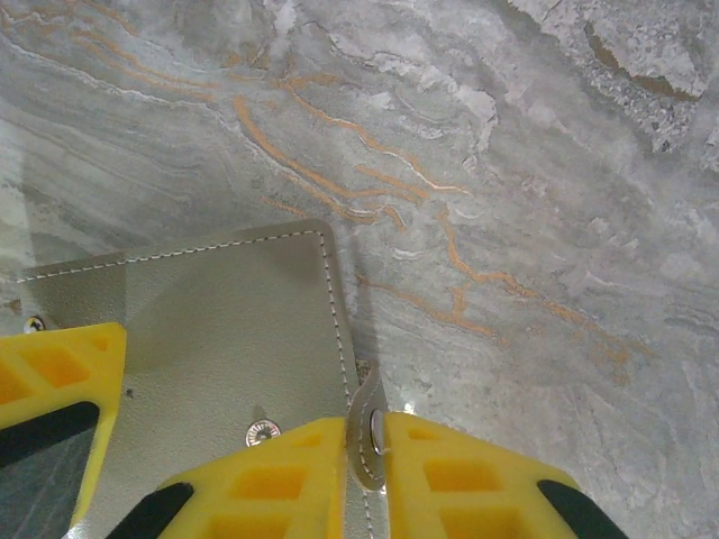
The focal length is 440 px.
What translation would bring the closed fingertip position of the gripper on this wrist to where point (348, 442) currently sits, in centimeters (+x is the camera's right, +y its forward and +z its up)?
(-0.4, 0.1, -0.2)

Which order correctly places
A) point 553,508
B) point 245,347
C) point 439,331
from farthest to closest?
1. point 439,331
2. point 245,347
3. point 553,508

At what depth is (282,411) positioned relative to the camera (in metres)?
0.109

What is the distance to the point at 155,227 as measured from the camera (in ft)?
0.414

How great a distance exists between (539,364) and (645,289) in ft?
0.128

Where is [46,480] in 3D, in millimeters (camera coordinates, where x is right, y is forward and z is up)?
(-53, 73, -35)

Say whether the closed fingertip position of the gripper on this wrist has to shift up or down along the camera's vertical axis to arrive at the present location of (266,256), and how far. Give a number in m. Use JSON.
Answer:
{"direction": "up", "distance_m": 0.039}

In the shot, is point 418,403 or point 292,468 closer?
point 292,468

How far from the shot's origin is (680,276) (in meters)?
0.130

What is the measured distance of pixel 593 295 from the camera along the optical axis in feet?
0.426

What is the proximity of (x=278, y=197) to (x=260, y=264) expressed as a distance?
0.087 feet

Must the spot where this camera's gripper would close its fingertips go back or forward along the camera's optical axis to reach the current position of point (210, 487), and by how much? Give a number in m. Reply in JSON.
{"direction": "back", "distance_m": 0.029}

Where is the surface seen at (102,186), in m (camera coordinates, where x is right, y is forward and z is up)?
(-0.074, 0.125, 0.024)

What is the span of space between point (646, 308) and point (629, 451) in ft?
0.144

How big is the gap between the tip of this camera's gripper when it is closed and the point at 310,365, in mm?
24

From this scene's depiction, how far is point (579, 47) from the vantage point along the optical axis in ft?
0.418

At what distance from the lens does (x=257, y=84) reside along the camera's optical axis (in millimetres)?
125

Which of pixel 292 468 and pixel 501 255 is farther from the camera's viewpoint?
pixel 501 255

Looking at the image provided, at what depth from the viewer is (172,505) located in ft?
0.195

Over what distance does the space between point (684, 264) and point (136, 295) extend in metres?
0.155

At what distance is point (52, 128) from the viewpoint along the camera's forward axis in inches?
4.90

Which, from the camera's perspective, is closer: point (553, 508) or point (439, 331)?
point (553, 508)

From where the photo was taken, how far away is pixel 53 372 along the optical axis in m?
0.087

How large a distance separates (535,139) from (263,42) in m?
0.084

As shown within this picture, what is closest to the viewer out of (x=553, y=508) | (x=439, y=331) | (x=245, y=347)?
(x=553, y=508)

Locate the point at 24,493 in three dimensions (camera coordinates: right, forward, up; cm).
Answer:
(-5.4, 6.9, -3.6)

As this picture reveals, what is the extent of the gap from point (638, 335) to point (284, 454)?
0.369 feet
